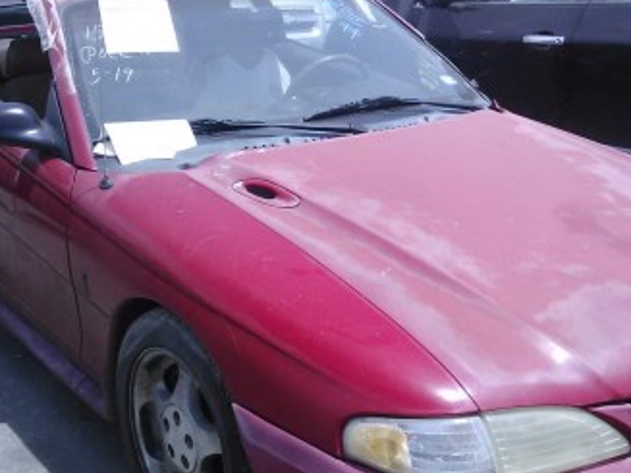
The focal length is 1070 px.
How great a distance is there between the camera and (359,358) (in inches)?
90.2

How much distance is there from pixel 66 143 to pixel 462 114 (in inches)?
53.3

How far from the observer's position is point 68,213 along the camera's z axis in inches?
127

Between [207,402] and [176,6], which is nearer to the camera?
[207,402]

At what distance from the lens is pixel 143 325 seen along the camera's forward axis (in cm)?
286

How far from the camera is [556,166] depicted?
3.28 m

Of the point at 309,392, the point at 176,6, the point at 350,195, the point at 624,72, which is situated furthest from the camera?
the point at 624,72

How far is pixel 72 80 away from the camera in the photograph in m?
3.39

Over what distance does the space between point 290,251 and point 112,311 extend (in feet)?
2.14

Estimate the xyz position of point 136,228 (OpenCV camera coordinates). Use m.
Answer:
(-0.49, -0.02, 2.93)

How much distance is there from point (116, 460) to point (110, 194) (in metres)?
0.91

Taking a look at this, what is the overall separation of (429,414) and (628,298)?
25.1 inches

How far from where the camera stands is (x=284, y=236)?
2702 millimetres

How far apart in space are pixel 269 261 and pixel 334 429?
0.52 metres

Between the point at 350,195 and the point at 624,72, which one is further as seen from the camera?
the point at 624,72

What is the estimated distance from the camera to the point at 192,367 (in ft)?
8.64

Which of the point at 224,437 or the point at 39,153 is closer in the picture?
the point at 224,437

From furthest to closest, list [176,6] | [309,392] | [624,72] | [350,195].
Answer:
[624,72], [176,6], [350,195], [309,392]

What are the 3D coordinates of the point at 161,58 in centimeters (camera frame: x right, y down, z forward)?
(-50, -57, 349)

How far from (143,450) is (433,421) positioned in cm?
111

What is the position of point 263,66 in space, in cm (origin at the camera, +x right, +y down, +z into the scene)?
(-17, -57, 362)

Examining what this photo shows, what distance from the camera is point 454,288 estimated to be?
8.19 ft

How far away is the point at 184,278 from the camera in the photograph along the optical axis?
2.70 m
